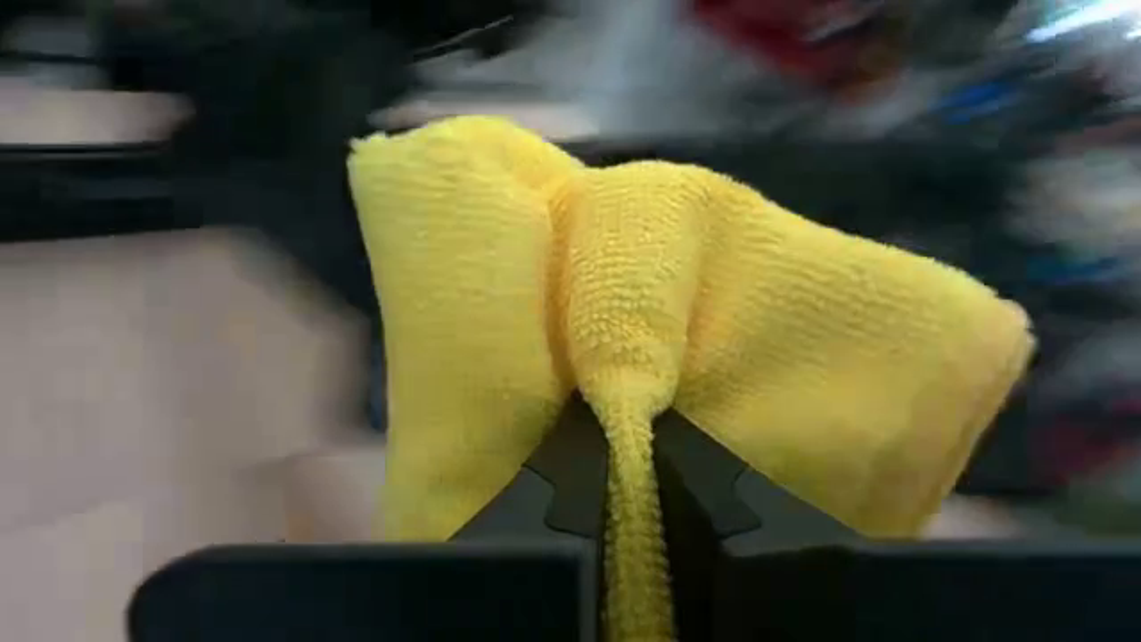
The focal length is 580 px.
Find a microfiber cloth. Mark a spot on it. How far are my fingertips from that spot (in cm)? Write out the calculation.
Where the fingertips would meet: pixel (626, 422), depth ≈ 10.9 cm
Microfiber cloth: pixel (624, 282), depth ≈ 10.0 cm
Forward = object depth - fingertip depth = 10.0 - 10.9 = -0.9 cm
Right of the fingertips ≈ -0.1 cm
Down from the fingertips ≈ -2.5 cm
Straight-line distance = sqrt(forward^2 + right^2 + down^2) = sqrt((-0.9)^2 + (-0.1)^2 + (-2.5)^2) = 2.7 cm
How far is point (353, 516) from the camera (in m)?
0.28
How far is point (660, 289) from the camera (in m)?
0.10
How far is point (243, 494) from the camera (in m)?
0.27
